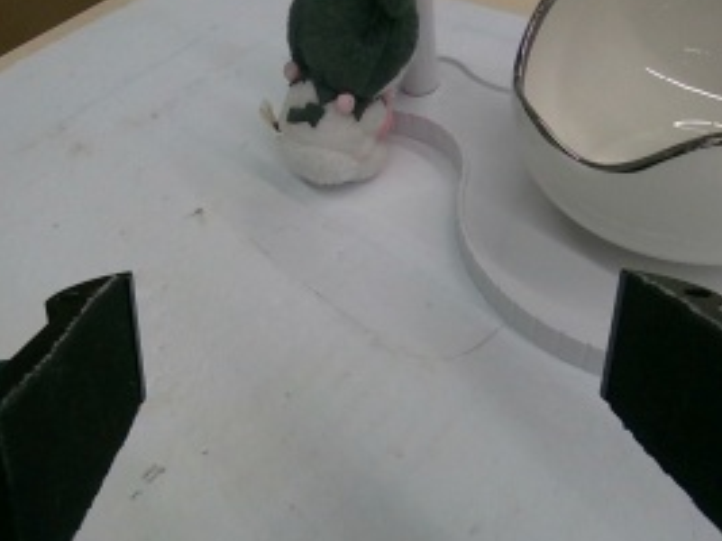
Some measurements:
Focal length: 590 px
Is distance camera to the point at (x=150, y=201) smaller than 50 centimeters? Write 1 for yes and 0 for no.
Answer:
1
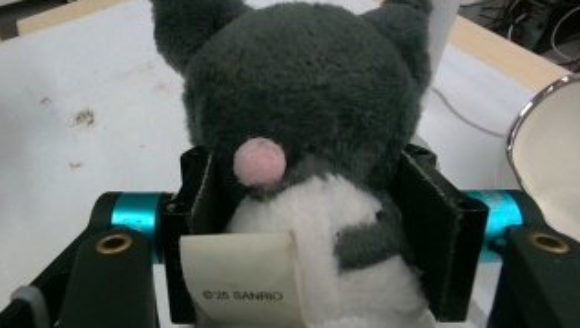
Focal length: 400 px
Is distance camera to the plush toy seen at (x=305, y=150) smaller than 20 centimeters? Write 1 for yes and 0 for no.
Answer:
1
